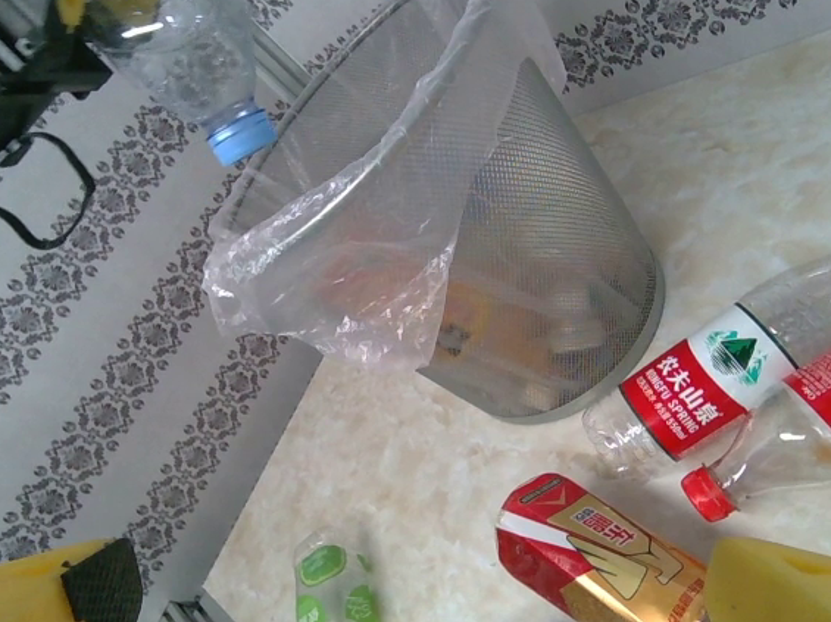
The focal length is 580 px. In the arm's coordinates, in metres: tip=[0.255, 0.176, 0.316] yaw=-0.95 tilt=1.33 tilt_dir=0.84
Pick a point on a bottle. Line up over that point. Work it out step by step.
Bottle: at (718, 372)
Going straight down, the gripper lands: below the image
Offset right in the image ≈ 0.025 m
Offset up in the image ≈ 0.193 m
Image right, in the arm's axes = (cos(yaw), sin(yaw)) = (cos(-0.95), sin(-0.95)) = (0.582, -0.813)
Image up, in the arm's axes = (-sin(yaw), cos(yaw)) = (0.813, 0.582)
Move = offset right × image right + offset up × image up = 0.025 × (0.582, -0.813) + 0.193 × (0.813, 0.582) = (0.171, 0.092) m
Goal = tip + move = (0.255, 0.176) + (0.171, 0.092) = (0.426, 0.268) m
Length of the move = √(0.171² + 0.092²) = 0.194 m
Lined up already (within 0.02 m)? 0.194 ≥ 0.02, so no
